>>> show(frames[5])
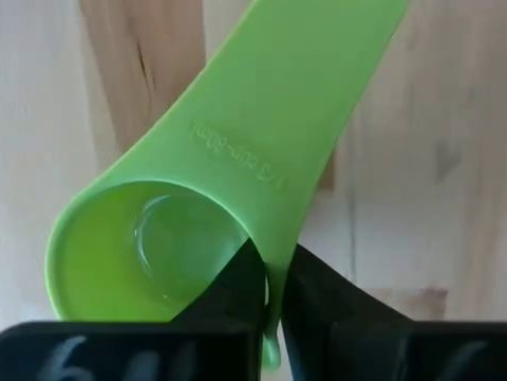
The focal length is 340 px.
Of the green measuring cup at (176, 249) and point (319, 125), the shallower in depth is point (319, 125).
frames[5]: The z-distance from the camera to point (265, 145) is 8.8 centimeters.
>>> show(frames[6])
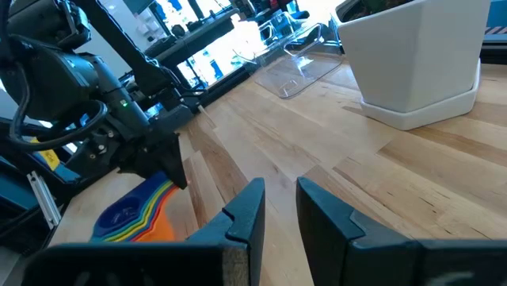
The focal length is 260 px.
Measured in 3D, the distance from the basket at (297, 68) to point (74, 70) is 46.9 centimeters.
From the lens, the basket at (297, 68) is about 61.0 centimeters away.
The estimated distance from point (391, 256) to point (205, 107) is 71.3 centimeters.
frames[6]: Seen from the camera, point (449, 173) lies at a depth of 23.0 centimeters.
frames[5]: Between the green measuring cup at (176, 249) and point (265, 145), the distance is 5.7 centimeters.
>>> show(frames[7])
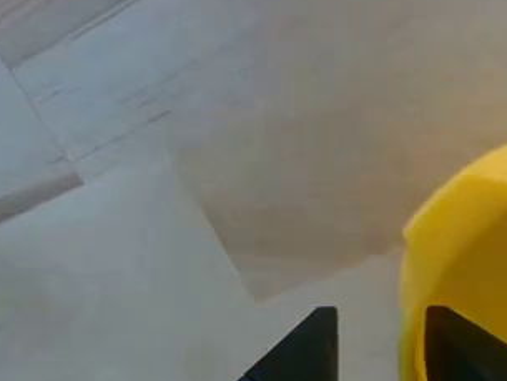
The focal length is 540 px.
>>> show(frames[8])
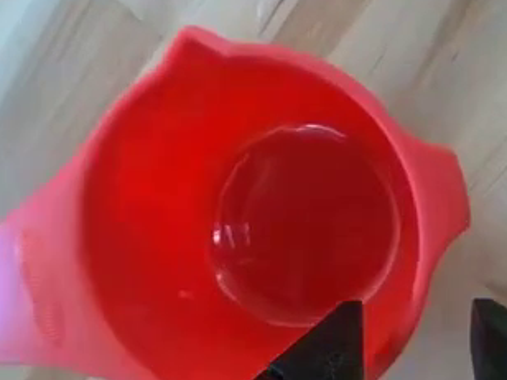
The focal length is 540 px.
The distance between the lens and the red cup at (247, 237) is 16.0 centimeters.
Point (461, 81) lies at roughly 14.3 centimeters from the camera.
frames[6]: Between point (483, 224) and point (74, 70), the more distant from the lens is point (74, 70).
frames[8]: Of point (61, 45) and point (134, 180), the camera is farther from point (61, 45).
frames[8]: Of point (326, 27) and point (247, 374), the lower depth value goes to point (247, 374).
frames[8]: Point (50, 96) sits 19.2 centimeters from the camera.
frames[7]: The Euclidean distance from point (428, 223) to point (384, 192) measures 1.2 centimeters.
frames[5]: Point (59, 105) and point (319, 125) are 9.5 centimeters apart.
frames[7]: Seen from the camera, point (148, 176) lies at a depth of 13.1 centimeters.
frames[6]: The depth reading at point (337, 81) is 46.7 centimeters.
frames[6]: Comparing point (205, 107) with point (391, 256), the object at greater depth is point (205, 107).
